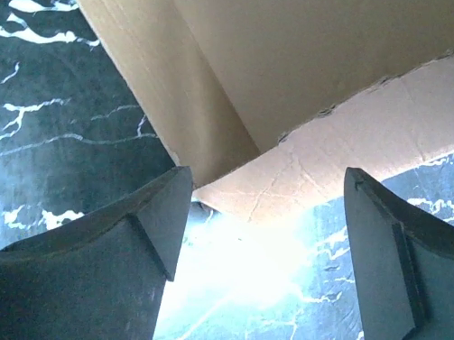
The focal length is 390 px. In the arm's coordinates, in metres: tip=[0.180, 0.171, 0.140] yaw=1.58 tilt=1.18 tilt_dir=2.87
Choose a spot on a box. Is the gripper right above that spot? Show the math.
Box: at (270, 14)
Spot straight below the gripper: (204, 186)
Gap right in the image ≈ 0.038 m
Gap up in the image ≈ 0.105 m
Image right, in the arm's axes = (cos(yaw), sin(yaw)) = (cos(1.58), sin(1.58)) = (-0.009, 1.000)
Image up, in the arm's axes = (-sin(yaw), cos(yaw)) = (-1.000, -0.009)
Move = gap right · image right + gap up · image up = 0.038 · (-0.009, 1.000) + 0.105 · (-1.000, -0.009) = (-0.105, 0.037) m
Target = tip + move = (0.180, 0.171) + (-0.105, 0.037) = (0.075, 0.208) m
Distance to move = √((-0.105)² + 0.037²) = 0.111 m
Lined up (within 0.02 m)? 0.111 ≥ 0.02, so no
